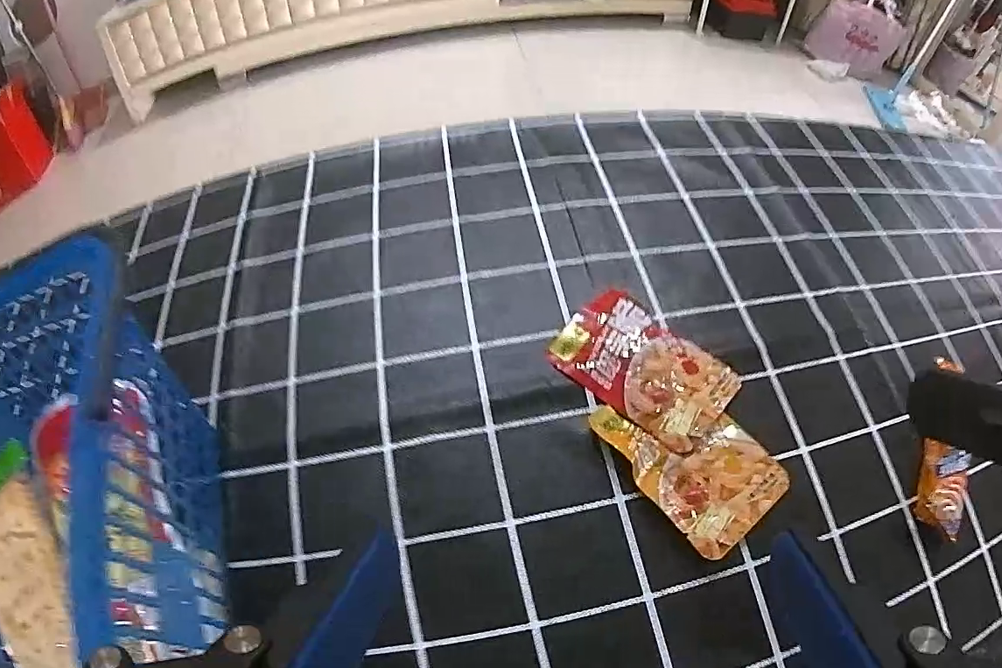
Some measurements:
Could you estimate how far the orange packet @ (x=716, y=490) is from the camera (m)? approx. 0.241 m
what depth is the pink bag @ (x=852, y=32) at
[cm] approx. 125.6 cm
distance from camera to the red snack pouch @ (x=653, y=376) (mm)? approx. 265 mm
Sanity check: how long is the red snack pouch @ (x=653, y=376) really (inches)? approx. 3.6 in
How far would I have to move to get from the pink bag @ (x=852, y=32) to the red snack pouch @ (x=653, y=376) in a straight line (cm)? approx. 167.5 cm
